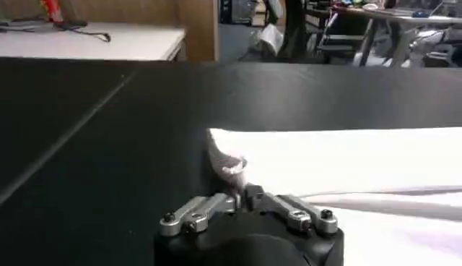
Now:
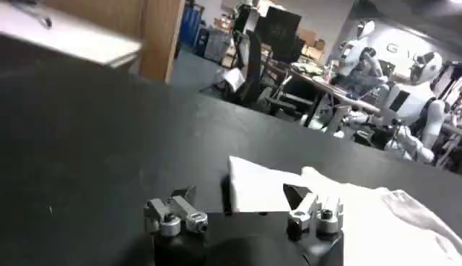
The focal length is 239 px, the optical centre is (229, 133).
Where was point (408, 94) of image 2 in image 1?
out of view
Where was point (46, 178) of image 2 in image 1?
[190, 174]
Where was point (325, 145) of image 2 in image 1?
[416, 80]
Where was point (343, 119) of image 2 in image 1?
[411, 44]
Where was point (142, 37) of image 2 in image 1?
[180, 22]
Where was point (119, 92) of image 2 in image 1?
[196, 82]
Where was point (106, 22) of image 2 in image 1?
[144, 18]
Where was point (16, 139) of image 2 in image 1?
[149, 147]
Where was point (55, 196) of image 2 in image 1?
[206, 187]
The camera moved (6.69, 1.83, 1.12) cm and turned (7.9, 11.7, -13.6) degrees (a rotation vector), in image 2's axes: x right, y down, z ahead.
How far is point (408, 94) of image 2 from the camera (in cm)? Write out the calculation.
In image 1: out of view, so can't triangulate
Depth by eye ≈ 200.3 cm
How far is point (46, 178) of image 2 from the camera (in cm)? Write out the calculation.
In image 1: (190, 174)
Lens distortion: small
Without the rotation = (190, 174) rotated by (-7.9, -11.7, 13.6) degrees = (122, 195)
Disparity in x = 122 - 46 = 76 px
Pixels from centre = 122 - 229 = -107 px
Depth = (focal length * move right - pixels from centre * move ahead) / disparity = (239 * 6.69 - (-107) * 1.12) / 76 = (1598.91 - (-119.84)) / 76 = 1718.75 / 76 = 22.6 cm
